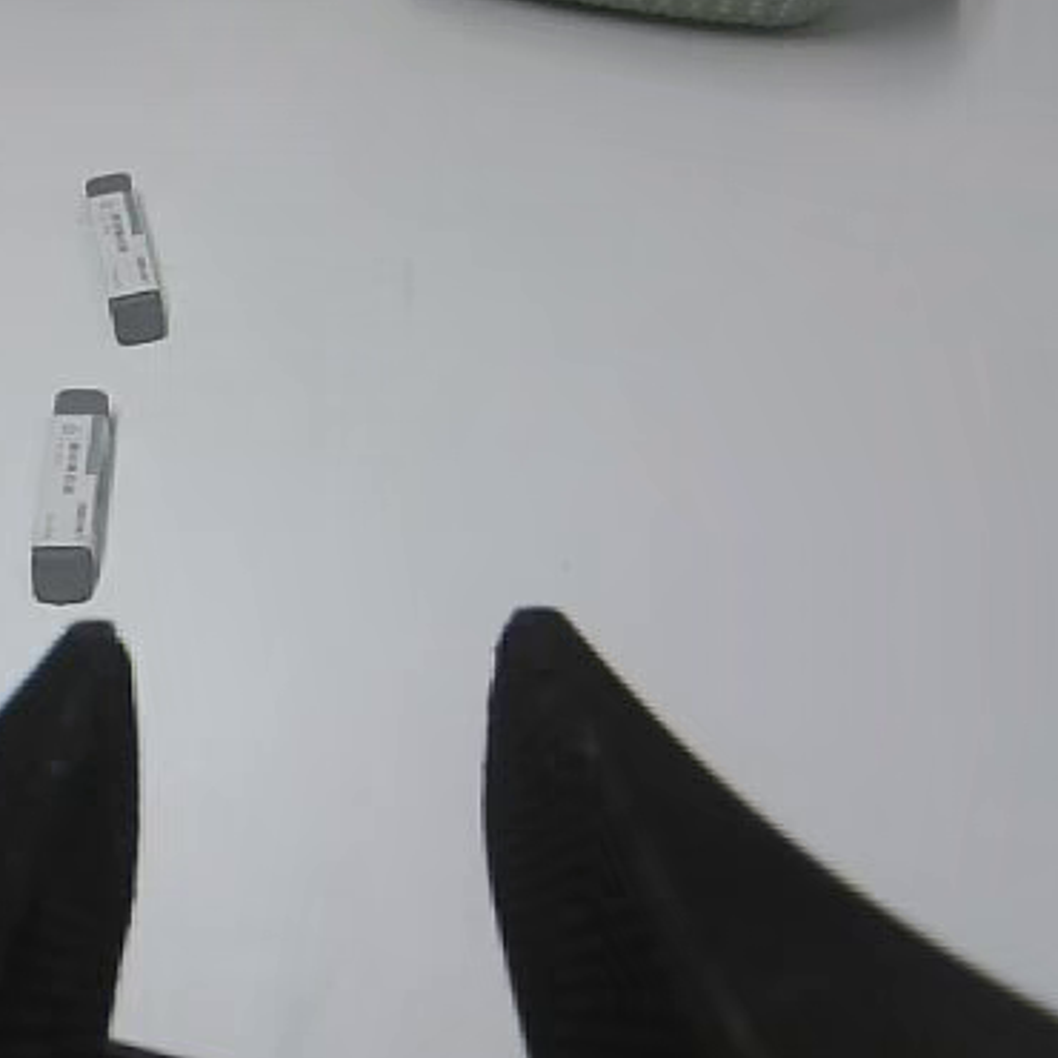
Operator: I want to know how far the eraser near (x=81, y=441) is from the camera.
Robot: approximately 38.1 centimetres
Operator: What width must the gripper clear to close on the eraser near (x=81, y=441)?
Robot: approximately 1.8 centimetres
